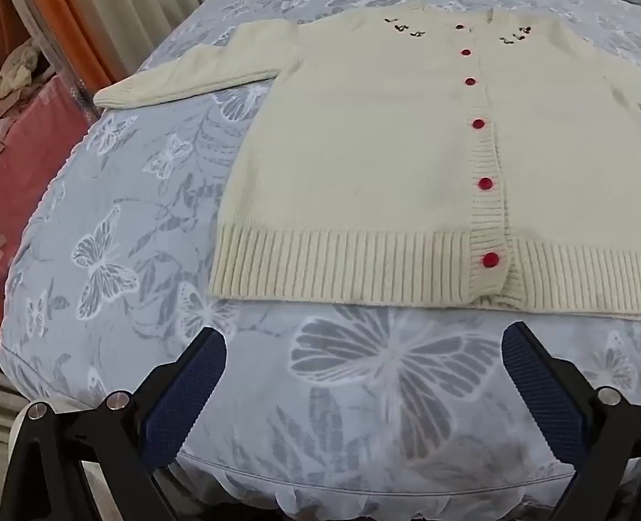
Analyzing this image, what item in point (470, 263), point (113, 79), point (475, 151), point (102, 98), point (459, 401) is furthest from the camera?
point (113, 79)

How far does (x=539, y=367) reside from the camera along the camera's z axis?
0.257 ft

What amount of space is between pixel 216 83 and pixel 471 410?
1.629 feet

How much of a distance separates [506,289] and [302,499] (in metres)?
0.222

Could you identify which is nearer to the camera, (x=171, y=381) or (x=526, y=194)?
(x=171, y=381)

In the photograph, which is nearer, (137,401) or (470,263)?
(137,401)

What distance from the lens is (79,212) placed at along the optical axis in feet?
1.232

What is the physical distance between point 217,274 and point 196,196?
0.361 ft

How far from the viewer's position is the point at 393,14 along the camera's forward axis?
1.497ft

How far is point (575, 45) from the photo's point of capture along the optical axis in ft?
1.132

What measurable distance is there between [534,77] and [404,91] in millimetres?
187

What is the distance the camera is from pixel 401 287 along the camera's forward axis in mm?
244

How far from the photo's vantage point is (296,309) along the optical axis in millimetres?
262

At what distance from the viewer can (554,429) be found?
0.217 feet

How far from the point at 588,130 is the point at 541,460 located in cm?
34.2

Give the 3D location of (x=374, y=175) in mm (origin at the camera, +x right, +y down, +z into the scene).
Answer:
(48, -75, 293)

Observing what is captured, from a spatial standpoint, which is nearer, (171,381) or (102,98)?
(171,381)

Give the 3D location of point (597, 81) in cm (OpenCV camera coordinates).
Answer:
(39.2, -25.0, 31.3)

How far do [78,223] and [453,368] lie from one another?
457 millimetres

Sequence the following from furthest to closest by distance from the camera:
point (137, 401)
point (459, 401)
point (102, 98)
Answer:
point (102, 98) > point (459, 401) > point (137, 401)

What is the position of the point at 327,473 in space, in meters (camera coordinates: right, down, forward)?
(0.000, 0.153, 0.209)

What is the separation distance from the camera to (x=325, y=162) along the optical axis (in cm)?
31.1

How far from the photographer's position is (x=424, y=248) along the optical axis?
254mm
